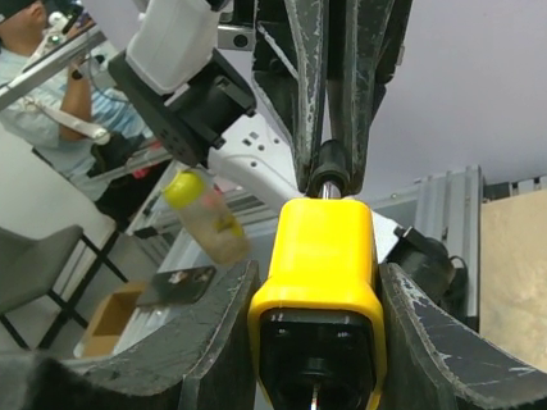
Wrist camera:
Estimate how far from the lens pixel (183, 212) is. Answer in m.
About 0.875 m
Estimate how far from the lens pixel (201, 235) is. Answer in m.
About 0.904 m
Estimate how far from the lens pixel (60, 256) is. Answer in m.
About 2.393 m
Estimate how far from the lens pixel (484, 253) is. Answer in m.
About 0.665 m
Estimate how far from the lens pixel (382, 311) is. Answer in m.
About 0.115 m
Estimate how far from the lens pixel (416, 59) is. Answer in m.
About 0.701 m
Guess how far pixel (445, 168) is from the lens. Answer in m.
About 0.800 m
